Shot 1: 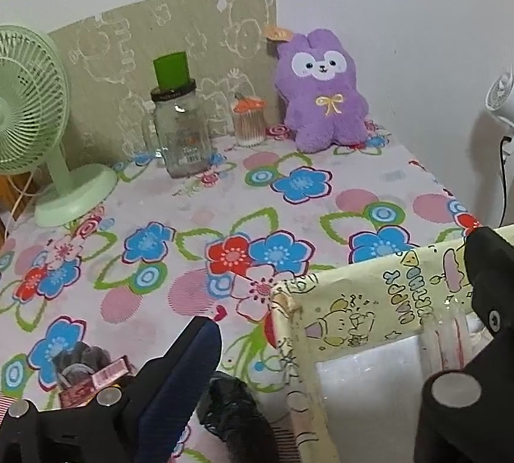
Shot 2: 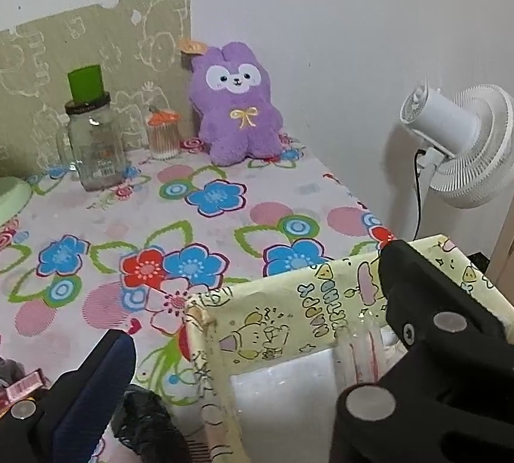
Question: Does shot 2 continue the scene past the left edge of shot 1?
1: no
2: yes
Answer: 1

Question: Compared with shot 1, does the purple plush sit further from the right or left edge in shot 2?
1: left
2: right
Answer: 2

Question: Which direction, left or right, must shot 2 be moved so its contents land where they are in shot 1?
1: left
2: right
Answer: 2

